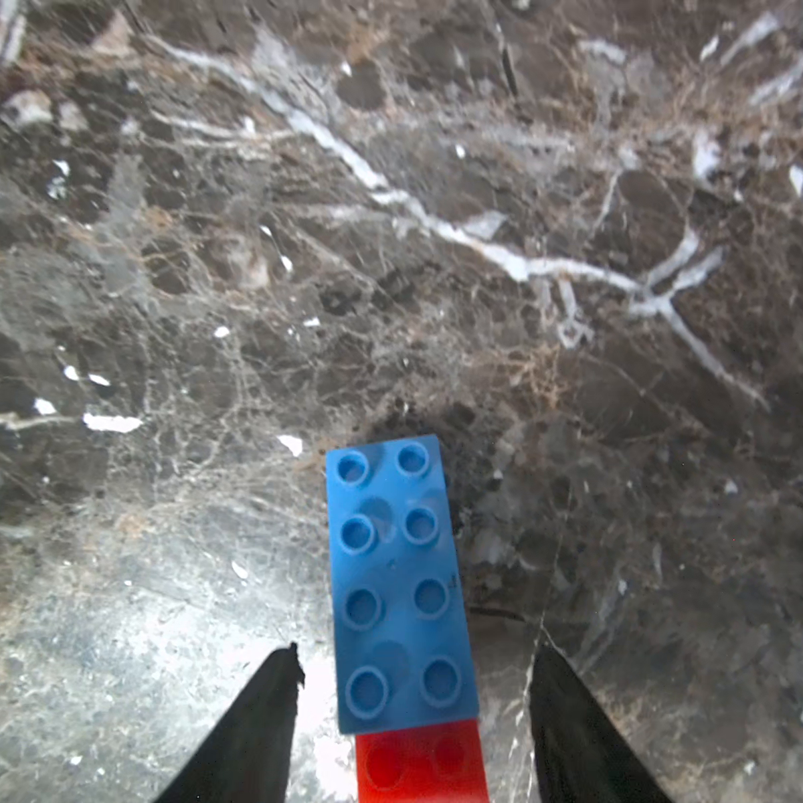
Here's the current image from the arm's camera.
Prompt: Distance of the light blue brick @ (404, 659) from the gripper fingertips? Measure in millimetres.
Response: 8 millimeters

